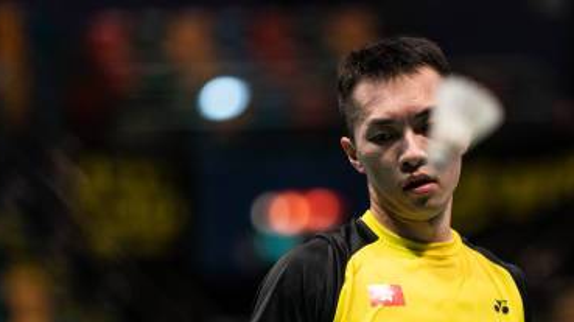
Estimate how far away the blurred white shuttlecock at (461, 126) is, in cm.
721.9
